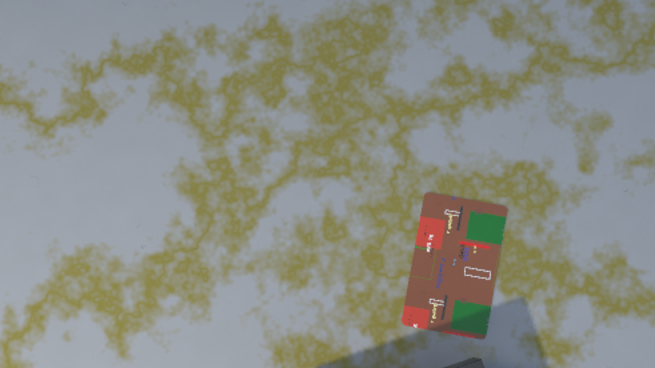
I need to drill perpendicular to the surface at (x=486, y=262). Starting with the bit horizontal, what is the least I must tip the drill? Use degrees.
90
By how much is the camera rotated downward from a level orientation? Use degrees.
79
